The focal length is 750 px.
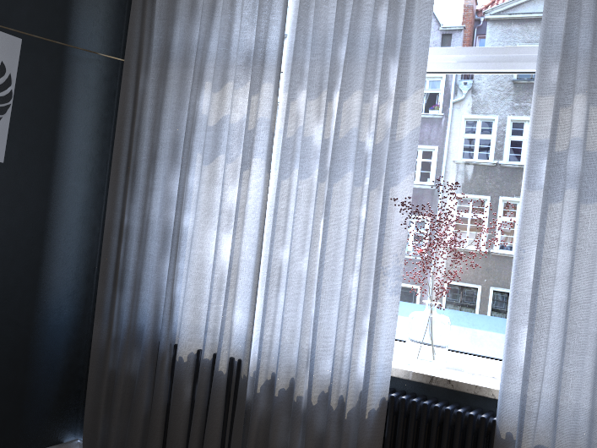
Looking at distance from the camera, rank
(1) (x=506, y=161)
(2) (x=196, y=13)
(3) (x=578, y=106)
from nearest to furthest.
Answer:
(3) (x=578, y=106)
(1) (x=506, y=161)
(2) (x=196, y=13)

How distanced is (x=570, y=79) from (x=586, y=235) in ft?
1.86

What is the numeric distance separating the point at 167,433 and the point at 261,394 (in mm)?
592

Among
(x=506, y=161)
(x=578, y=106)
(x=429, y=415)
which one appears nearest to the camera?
(x=578, y=106)

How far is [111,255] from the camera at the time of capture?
3.80m

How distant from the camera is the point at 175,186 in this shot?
3.67m

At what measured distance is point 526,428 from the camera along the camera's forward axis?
9.11ft

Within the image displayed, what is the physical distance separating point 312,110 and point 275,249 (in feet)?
2.07

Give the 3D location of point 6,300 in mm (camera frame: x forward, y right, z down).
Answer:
(3544, -1404, 368)

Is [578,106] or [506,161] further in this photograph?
[506,161]

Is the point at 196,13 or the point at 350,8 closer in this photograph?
the point at 350,8

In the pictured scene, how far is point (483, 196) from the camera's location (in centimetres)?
333

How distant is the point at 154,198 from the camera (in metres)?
3.73

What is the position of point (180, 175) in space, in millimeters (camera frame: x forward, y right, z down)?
(3607, -574, -236)

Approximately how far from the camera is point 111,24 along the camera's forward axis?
13.0ft

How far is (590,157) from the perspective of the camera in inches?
107

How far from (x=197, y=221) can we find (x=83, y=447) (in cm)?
134

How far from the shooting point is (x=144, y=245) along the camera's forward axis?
12.2 ft

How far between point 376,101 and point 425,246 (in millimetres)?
643

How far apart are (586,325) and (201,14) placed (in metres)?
2.21

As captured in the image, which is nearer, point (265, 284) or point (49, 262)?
point (265, 284)

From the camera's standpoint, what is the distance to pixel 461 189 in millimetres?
3373

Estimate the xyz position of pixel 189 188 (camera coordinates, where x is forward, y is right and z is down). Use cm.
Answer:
(363, -53, -18)
